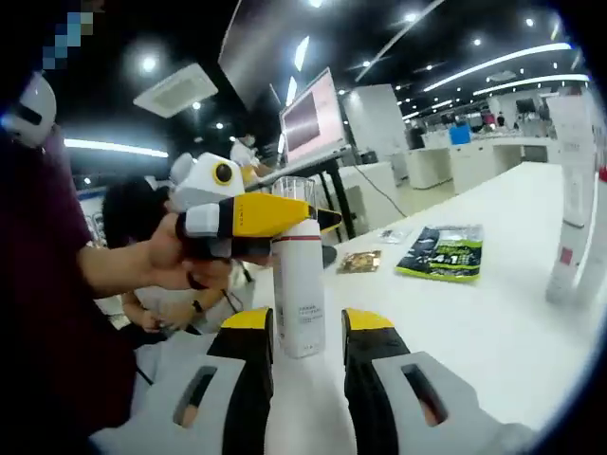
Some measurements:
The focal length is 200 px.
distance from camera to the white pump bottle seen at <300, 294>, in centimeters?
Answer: 11.0cm
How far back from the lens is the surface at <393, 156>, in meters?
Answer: 3.726m
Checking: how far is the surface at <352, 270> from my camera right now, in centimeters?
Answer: 29.1cm
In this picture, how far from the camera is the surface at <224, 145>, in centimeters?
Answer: 447.7cm
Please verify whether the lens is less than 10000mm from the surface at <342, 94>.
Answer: Yep
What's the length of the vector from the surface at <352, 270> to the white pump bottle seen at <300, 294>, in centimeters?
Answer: 19.7cm
